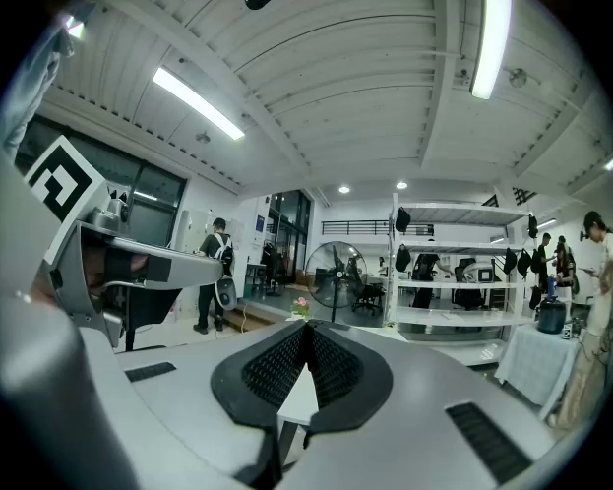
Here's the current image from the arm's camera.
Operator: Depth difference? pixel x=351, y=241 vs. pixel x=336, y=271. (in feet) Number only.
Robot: 18.1
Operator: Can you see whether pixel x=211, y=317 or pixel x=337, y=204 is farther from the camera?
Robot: pixel x=337, y=204
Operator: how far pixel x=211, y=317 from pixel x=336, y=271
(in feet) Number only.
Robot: 7.6
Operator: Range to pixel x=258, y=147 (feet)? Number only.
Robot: 6.9
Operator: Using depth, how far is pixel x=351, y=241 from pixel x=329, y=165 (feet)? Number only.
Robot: 17.2
